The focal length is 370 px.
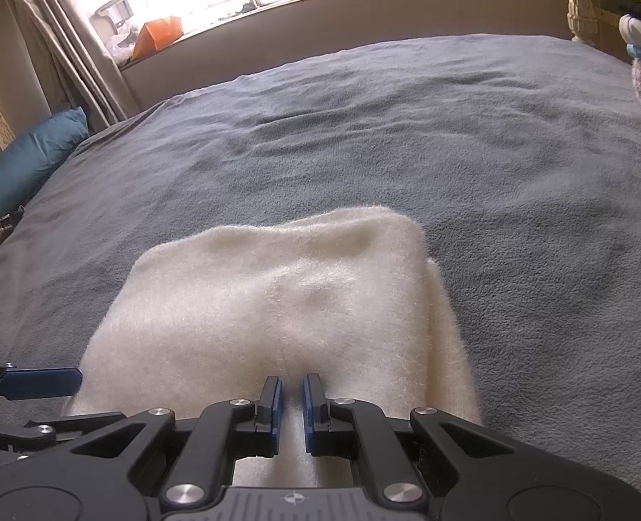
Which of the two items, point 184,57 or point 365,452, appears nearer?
point 365,452

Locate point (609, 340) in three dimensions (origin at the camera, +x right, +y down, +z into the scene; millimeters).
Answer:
(176, 42, 171)

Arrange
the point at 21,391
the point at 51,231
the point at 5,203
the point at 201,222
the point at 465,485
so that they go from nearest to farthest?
1. the point at 465,485
2. the point at 21,391
3. the point at 201,222
4. the point at 51,231
5. the point at 5,203

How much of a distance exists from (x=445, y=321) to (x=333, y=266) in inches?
2.59

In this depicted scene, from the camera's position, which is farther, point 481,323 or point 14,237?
point 14,237

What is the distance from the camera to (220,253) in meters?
0.254

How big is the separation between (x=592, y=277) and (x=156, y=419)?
26.2 cm

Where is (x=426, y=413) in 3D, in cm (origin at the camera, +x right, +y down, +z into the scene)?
(3.0, 4.2, 9.6)

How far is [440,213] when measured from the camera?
28.6 centimetres

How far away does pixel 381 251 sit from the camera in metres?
0.193

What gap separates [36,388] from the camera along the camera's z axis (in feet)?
0.524

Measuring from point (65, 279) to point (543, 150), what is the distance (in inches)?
22.12

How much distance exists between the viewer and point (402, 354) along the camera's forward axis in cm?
14.5

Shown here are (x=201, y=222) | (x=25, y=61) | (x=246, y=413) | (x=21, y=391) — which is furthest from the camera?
(x=25, y=61)

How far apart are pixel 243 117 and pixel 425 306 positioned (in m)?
0.535

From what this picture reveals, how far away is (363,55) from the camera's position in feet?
2.416

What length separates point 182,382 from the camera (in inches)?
6.27

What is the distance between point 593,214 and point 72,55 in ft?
6.074

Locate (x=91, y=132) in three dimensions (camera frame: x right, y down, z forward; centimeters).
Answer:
(-101.7, -61.1, 138.2)

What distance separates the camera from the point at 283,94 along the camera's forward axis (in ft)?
2.094

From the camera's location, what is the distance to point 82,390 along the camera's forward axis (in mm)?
175

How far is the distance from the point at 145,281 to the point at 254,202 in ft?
0.511

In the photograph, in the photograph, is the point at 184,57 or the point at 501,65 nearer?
the point at 501,65
